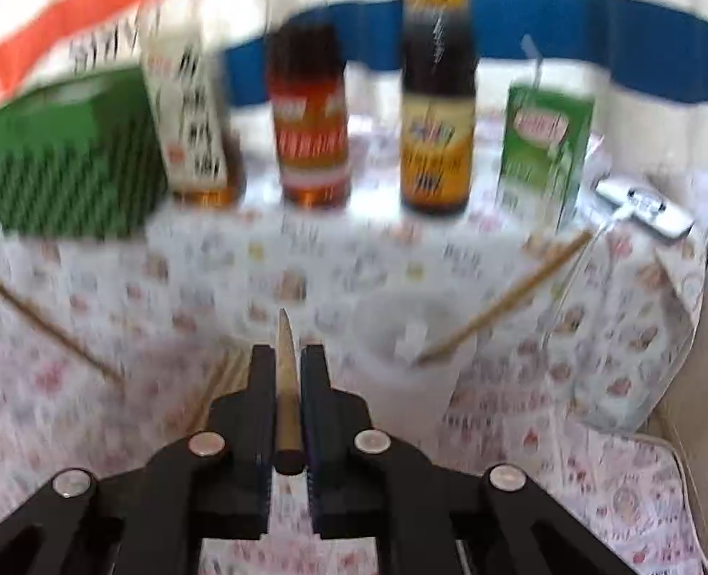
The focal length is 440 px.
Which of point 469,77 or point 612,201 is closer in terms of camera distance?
point 469,77

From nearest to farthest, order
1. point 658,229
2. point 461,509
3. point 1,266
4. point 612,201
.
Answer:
point 461,509
point 658,229
point 612,201
point 1,266

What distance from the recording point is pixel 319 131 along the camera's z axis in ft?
1.05

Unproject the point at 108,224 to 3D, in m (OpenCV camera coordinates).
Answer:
(-0.207, -0.051, 0.327)

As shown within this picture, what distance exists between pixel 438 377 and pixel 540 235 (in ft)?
0.47

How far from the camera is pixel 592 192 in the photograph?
36.0 cm

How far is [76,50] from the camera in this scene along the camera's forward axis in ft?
1.14

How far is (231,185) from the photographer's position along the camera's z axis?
362 millimetres

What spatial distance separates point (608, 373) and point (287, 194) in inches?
15.42

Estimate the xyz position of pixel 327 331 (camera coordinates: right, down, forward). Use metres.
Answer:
(-0.025, 0.041, 0.412)

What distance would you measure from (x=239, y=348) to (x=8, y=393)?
269 mm

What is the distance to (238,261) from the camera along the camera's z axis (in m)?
0.37

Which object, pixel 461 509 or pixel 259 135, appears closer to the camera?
pixel 461 509

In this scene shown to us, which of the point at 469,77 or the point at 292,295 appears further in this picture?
the point at 292,295

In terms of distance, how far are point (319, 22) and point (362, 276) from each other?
8.10 inches

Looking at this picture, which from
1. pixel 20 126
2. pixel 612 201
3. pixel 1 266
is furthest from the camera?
pixel 1 266

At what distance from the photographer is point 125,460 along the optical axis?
0.32 metres

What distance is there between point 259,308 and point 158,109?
7.92 inches

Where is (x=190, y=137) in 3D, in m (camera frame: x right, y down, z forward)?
(-0.132, -0.122, 0.326)

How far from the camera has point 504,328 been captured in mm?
390

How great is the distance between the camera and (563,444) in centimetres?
32.8

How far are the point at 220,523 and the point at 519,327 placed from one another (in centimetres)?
36.6

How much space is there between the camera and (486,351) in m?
0.41
